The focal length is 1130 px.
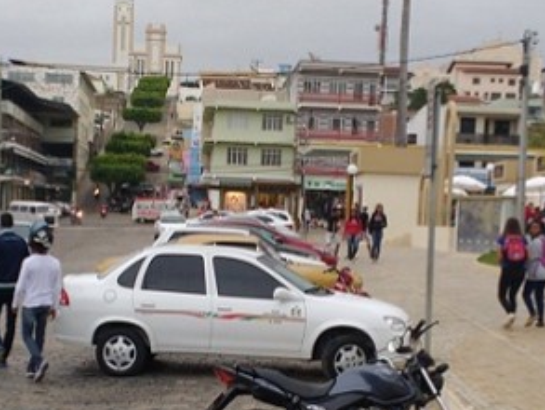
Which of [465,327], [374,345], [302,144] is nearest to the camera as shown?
[374,345]

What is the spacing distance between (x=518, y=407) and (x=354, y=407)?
392cm

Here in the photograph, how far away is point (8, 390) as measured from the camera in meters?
11.8

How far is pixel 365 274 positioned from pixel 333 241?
432 inches

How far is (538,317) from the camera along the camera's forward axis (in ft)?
58.1

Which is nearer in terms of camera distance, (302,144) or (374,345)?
(374,345)

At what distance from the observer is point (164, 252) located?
12856mm

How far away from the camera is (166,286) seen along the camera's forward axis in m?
12.7

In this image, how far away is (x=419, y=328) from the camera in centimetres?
819

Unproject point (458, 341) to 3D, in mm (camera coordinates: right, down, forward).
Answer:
(2592, 1916, 15906)

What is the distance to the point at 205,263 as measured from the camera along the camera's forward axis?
12781 millimetres

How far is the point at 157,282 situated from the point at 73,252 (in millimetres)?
26759

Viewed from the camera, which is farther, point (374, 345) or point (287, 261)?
point (287, 261)

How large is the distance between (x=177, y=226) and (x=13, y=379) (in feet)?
29.1

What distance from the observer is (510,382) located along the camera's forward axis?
12.3 m

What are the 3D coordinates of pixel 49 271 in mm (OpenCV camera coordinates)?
(-2493, 735, 12452)

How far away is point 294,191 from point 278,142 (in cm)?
365

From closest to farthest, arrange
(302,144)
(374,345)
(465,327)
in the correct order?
(374,345) → (465,327) → (302,144)

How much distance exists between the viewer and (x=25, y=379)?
12.5 meters

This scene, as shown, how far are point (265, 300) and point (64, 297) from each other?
7.46 ft

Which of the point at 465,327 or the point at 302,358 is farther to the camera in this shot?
the point at 465,327

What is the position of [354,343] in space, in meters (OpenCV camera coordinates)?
(0.90, 1.53, 12.45)

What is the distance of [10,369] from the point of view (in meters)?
13.2
